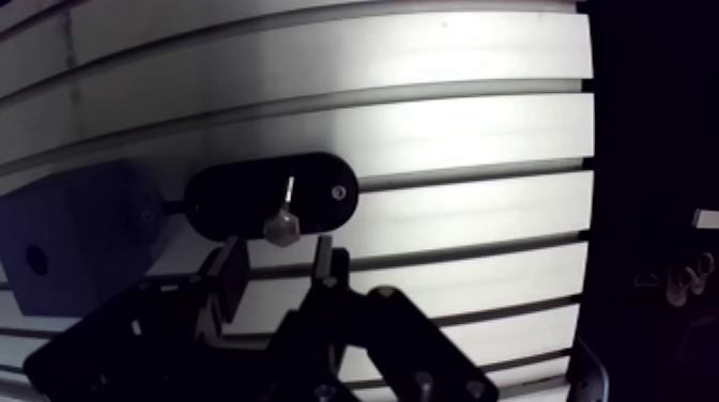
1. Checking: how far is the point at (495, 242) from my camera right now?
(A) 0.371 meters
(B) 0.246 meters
(B) 0.246 meters
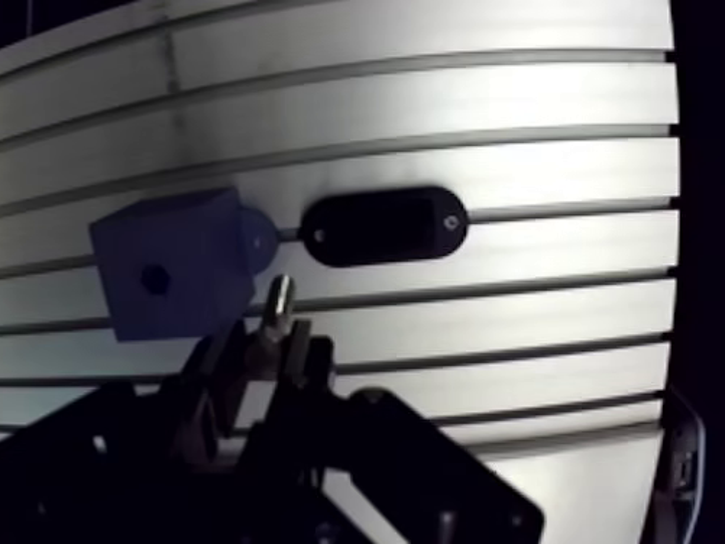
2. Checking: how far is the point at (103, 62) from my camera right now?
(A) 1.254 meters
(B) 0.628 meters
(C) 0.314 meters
(C) 0.314 meters
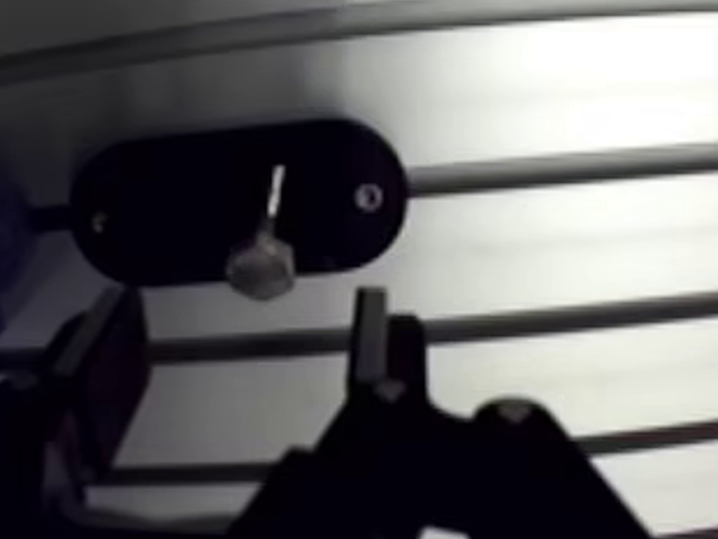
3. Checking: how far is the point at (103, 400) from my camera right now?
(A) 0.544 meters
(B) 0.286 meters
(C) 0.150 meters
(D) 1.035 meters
(C) 0.150 meters
